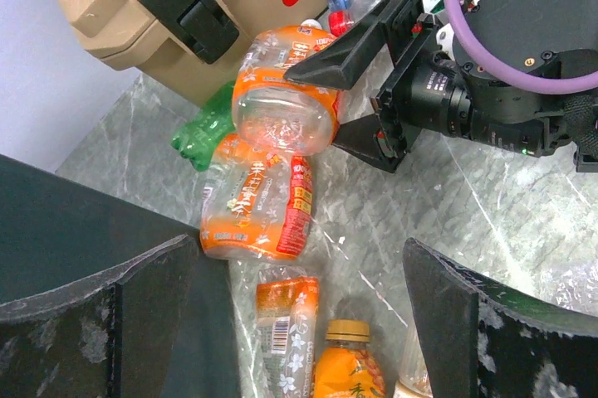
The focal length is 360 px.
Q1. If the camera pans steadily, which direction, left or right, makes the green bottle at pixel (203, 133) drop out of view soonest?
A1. right

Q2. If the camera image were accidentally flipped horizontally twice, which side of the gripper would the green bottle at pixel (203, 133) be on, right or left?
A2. left

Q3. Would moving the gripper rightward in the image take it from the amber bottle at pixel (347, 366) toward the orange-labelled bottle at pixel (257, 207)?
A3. no

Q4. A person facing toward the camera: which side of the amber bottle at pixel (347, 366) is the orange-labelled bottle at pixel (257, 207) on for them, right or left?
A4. right

